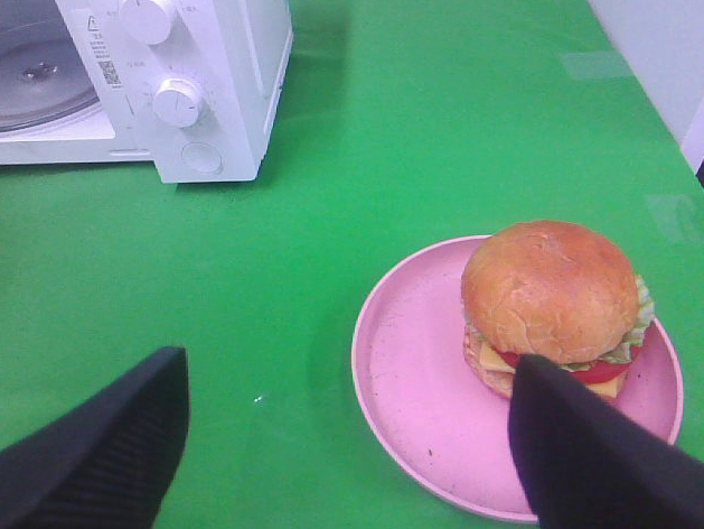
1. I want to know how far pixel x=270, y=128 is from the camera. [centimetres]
The depth is 56.7cm.
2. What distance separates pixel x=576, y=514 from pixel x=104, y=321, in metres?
About 0.423m, straight-line.
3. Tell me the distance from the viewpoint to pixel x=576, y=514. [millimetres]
It's 98mm away.
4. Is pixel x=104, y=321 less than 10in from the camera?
no
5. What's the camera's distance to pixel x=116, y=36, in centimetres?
I'd say 42.6cm.
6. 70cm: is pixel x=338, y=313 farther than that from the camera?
no
